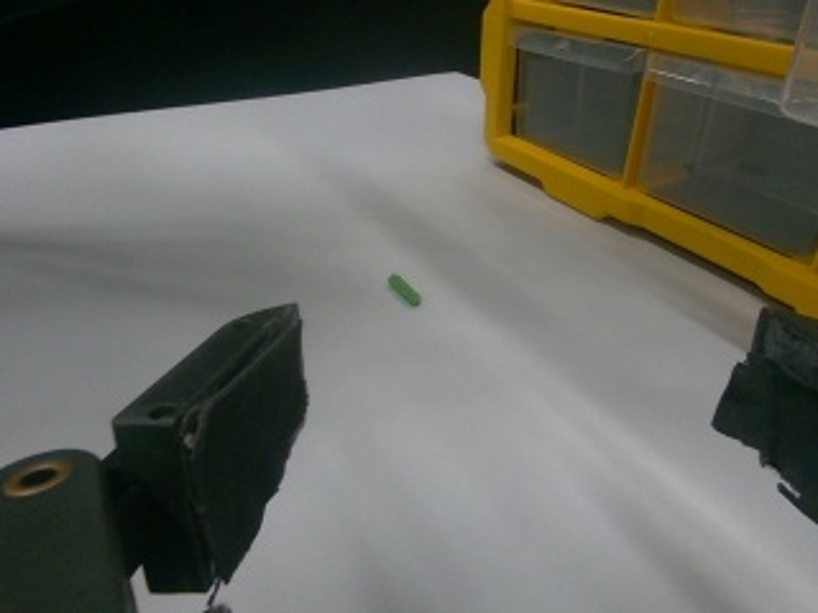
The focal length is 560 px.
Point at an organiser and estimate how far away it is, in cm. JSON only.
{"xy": [745, 167], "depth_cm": 28.8}
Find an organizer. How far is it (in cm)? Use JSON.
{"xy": [635, 118], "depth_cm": 33.0}
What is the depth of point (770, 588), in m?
0.165
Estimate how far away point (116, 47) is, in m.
0.511
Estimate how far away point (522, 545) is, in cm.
17.6
